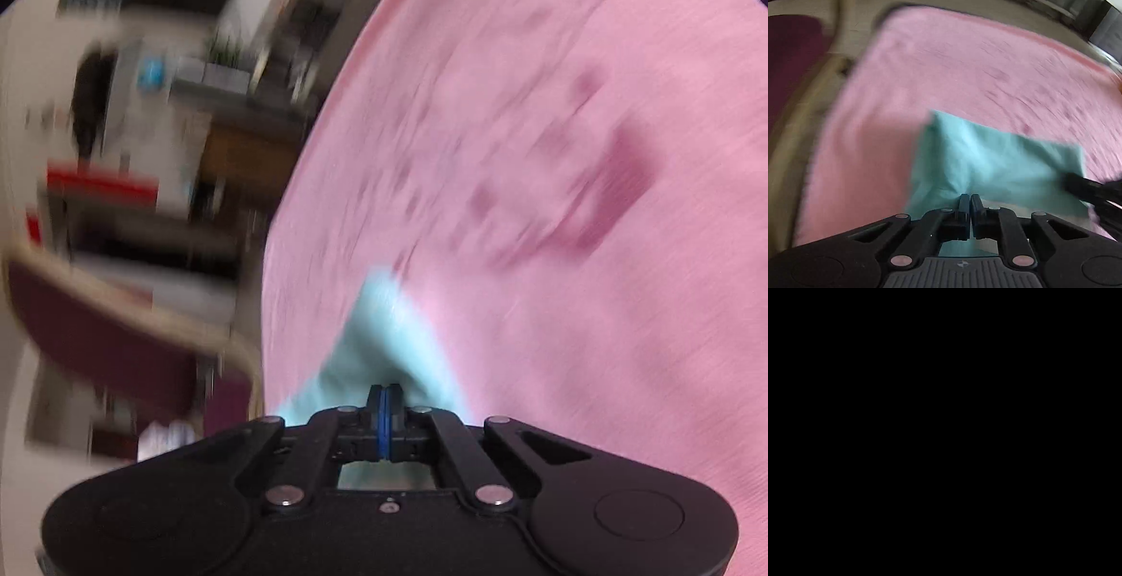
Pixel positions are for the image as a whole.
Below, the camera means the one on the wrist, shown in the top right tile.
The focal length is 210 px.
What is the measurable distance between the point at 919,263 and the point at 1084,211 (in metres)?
0.20

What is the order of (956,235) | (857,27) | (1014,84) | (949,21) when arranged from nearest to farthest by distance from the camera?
(956,235)
(1014,84)
(949,21)
(857,27)

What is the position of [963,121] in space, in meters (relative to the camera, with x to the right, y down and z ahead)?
(0.017, -0.021, 0.194)

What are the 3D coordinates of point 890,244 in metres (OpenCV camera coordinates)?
(-0.022, 0.038, 0.071)

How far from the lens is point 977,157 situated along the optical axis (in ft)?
0.58

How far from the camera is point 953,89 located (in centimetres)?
24.4

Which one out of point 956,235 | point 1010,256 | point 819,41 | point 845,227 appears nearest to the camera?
point 1010,256

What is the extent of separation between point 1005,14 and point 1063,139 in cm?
165.5

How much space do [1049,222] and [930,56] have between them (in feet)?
0.85

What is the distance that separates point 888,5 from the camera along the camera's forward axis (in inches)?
45.80

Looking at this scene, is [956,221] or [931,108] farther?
[931,108]

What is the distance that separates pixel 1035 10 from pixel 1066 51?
6.567 ft

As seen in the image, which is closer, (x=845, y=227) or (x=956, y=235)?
(x=956, y=235)

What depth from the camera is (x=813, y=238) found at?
12.9 centimetres

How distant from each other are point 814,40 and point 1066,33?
2.21 meters

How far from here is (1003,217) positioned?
0.293 ft

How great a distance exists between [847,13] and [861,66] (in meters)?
0.12

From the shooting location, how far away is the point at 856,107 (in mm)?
204

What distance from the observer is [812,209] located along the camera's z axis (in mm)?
142

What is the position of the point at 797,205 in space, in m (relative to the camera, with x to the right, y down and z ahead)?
(-0.130, 0.051, 0.141)

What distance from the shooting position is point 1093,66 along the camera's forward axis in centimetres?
40.0

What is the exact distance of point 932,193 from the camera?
155 mm

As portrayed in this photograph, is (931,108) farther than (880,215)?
Yes
